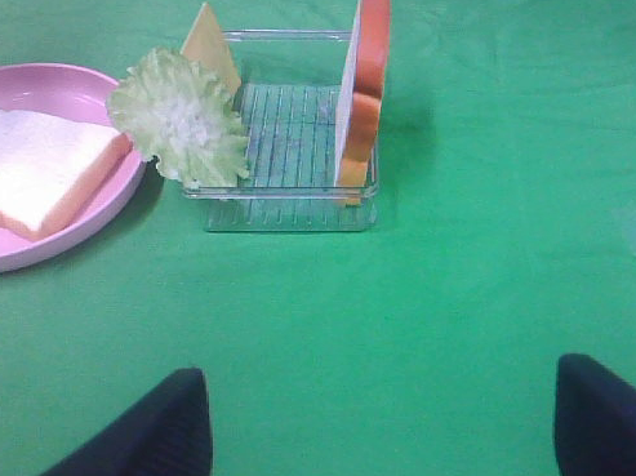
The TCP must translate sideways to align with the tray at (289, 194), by 51 mm to the left.
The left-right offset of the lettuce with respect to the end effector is 131 mm to the left.
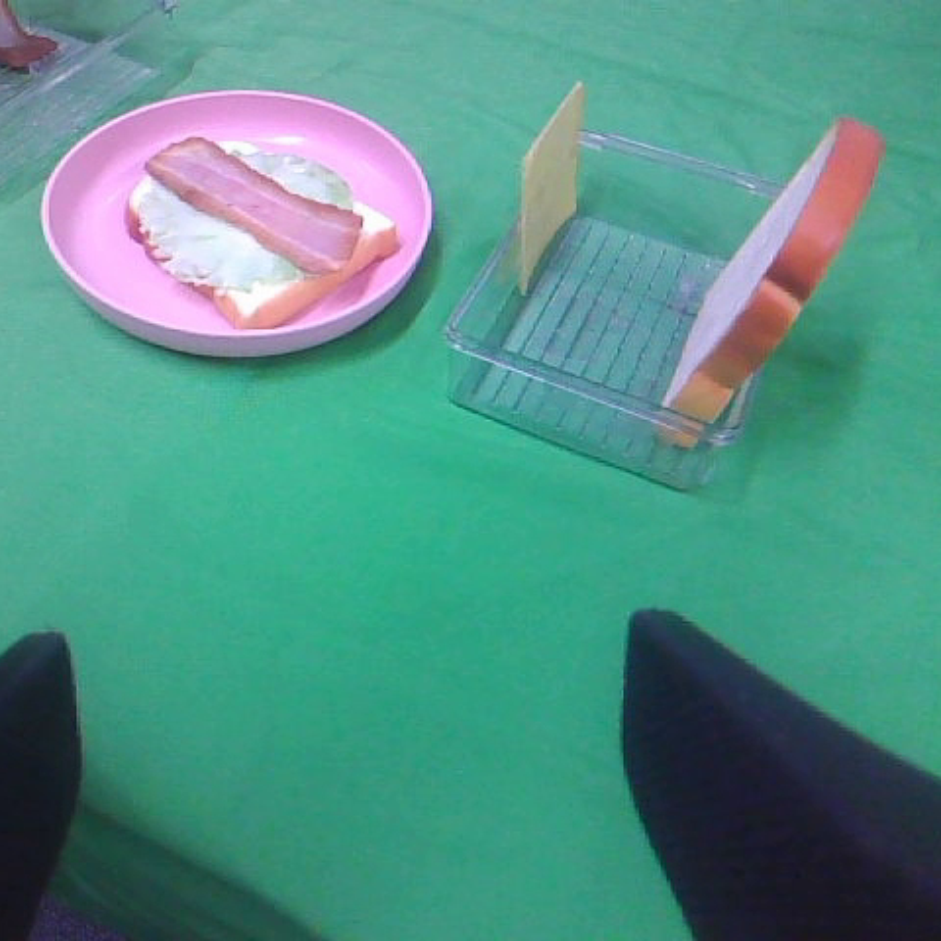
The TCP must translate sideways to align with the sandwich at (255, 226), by 33 mm to the left.
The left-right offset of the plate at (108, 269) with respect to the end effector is 111 mm to the left.
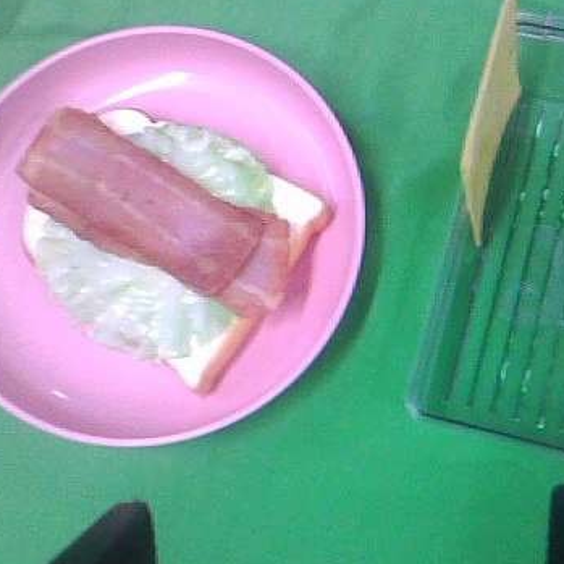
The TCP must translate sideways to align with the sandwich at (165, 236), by 76 mm to the left.
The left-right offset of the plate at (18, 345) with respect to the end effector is 149 mm to the left.
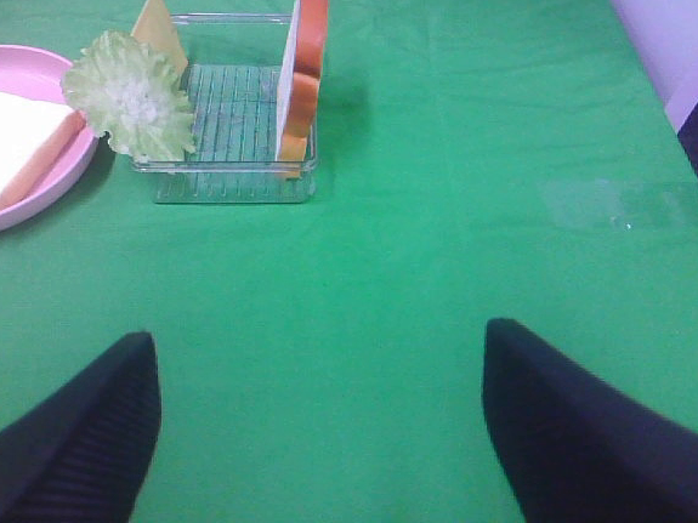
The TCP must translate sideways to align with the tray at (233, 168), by 51 mm to the left.
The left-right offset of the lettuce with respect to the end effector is 132 mm to the left.
